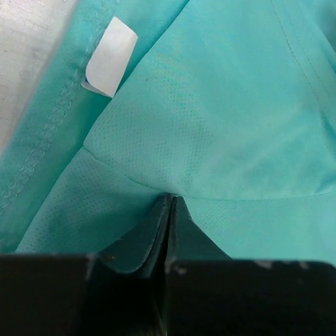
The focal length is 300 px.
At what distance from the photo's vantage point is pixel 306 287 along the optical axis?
0.100 ft

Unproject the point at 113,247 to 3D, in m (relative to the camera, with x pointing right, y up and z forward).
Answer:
(-0.015, -0.022, 0.084)

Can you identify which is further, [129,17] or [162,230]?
[129,17]

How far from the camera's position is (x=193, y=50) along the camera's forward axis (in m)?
0.141

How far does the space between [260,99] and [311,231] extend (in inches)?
4.34

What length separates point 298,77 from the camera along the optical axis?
7.11 inches

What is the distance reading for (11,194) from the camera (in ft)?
0.379

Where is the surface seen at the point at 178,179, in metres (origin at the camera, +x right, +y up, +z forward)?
(0.005, -0.006, 0.148)

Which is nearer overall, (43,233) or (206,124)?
(43,233)

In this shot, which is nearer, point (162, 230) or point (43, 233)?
point (162, 230)

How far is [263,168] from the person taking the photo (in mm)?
176

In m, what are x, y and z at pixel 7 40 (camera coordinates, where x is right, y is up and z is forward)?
(-0.057, 0.045, 0.108)

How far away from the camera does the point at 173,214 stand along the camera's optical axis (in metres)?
0.114

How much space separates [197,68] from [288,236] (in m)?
0.132

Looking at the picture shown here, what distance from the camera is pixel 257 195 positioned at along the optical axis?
0.180m

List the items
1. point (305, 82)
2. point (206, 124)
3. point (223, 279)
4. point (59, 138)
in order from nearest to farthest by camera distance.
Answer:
point (223, 279) → point (59, 138) → point (206, 124) → point (305, 82)

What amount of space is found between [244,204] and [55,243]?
0.351ft

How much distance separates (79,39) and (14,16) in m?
0.022

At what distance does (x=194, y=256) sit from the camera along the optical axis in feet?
0.249

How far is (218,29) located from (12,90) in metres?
0.098

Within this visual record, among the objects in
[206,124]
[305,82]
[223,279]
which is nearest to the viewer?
[223,279]

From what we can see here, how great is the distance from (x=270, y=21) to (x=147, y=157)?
104 mm

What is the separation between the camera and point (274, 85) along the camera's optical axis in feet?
0.565
